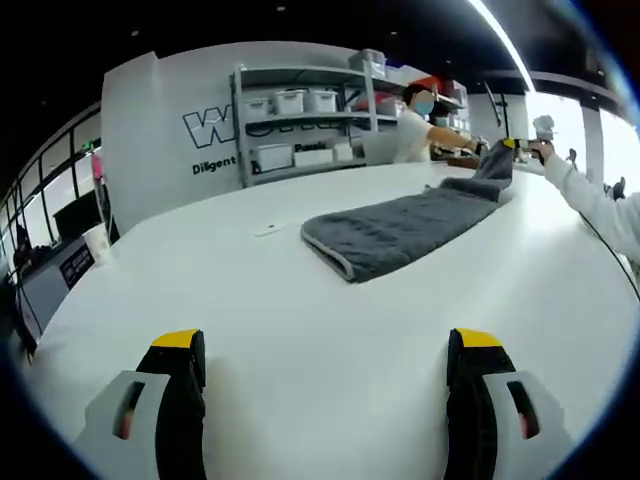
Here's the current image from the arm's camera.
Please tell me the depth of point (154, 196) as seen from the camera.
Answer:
Looks like 1.80 metres.
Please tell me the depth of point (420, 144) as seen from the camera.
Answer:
Looks like 1.23 metres.
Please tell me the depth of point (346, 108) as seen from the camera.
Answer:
Looks like 2.30 metres.
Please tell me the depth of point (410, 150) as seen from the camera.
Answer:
Looks like 1.29 metres.
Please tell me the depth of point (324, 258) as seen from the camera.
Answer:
Looks like 0.23 metres.
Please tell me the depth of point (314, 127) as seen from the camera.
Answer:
Looks like 2.54 metres.
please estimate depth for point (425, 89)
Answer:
Looks like 1.15 metres.
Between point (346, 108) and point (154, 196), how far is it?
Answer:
They're about 2.55 metres apart.
